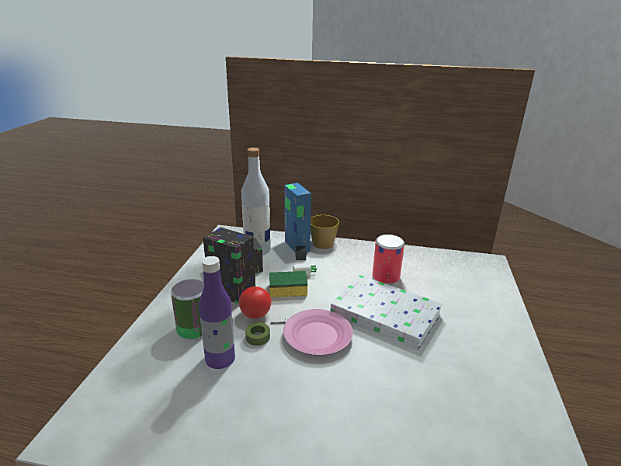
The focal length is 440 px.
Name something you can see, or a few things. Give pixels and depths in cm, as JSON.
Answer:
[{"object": "box", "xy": [232, 259], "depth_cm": 100.3}, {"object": "cup", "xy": [324, 234], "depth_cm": 127.1}, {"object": "plug", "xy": [305, 268], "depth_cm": 115.5}, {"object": "can", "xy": [388, 259], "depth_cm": 110.7}]

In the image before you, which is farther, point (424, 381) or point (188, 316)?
point (188, 316)

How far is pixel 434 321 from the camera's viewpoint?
3.294ft

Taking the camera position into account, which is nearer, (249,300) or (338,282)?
(249,300)

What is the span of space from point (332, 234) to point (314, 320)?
0.347 metres

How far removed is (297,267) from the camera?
1.154m

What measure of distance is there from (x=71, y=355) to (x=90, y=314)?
0.986 feet

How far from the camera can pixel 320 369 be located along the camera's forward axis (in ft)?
2.865

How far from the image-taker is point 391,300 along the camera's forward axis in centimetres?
102.6

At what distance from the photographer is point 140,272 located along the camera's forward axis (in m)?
2.674

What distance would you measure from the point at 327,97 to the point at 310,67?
0.337 ft

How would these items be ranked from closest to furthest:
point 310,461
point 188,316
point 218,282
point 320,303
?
point 310,461
point 218,282
point 188,316
point 320,303

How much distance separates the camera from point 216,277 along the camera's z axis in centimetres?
79.3

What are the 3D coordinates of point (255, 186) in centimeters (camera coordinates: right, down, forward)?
(-14.6, -12.3, 117.3)

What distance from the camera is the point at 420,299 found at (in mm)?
1033

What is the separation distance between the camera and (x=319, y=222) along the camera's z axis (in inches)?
52.71

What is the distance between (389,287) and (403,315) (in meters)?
0.109

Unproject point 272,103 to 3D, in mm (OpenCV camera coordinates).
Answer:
(-121, -414, 1412)
